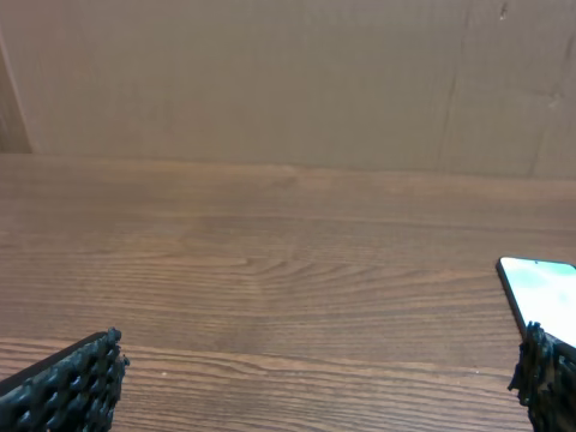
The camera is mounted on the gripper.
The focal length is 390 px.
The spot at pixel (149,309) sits 0.351 m from the camera.
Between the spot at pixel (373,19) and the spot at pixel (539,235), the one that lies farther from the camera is the spot at pixel (373,19).
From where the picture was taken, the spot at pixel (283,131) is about 0.608 m away.
